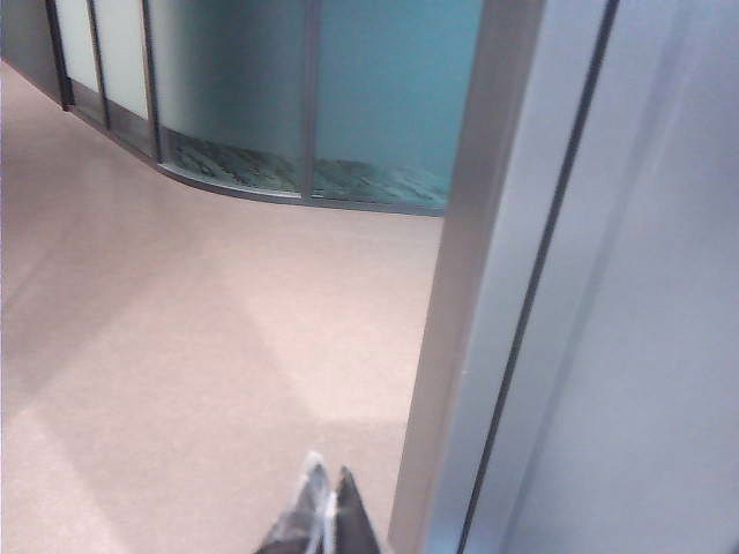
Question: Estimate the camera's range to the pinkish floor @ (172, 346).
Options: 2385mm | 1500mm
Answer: 1500mm

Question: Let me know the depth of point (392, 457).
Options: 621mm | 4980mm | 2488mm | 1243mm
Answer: 1243mm

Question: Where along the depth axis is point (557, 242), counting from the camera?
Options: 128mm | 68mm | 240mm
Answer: 240mm

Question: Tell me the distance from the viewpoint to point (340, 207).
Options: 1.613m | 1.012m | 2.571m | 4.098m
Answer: 2.571m

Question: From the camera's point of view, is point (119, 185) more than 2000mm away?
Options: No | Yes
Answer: Yes

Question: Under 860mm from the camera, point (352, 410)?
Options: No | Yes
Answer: No

